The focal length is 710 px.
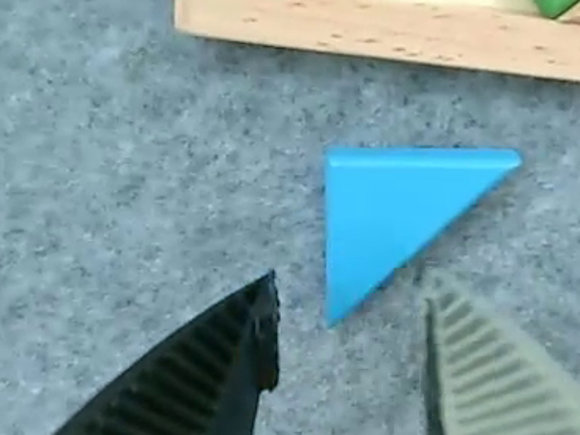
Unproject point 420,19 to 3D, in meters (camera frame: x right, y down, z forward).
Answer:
(0.021, -0.032, 0.114)

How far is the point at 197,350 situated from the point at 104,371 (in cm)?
5.8

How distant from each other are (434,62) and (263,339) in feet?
0.177

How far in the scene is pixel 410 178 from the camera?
12.4 centimetres

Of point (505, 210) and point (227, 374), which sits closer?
point (227, 374)

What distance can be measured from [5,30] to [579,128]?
0.105 metres

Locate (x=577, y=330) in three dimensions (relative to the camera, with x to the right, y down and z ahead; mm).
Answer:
(59, 23, 145)

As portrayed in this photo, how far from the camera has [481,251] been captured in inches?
5.49

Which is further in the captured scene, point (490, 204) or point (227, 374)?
point (490, 204)

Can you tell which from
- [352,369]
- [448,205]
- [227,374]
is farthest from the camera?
[352,369]

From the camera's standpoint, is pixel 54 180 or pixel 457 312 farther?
pixel 54 180

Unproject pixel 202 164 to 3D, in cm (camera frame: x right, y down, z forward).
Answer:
(-1.7, -1.0, 13.7)

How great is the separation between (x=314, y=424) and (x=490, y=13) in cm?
9.6

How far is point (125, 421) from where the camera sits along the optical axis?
0.306 ft

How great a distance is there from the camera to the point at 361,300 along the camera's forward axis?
137 millimetres

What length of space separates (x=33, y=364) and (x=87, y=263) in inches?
1.13

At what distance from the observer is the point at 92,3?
0.415 feet

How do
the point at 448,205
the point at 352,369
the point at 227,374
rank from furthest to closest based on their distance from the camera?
the point at 352,369, the point at 448,205, the point at 227,374

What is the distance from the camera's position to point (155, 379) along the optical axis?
101 millimetres

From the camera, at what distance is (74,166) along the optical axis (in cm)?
13.9

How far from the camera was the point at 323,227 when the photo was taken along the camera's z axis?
14.0cm

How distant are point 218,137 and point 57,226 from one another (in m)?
0.038

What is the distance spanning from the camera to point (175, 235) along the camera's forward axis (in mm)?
144
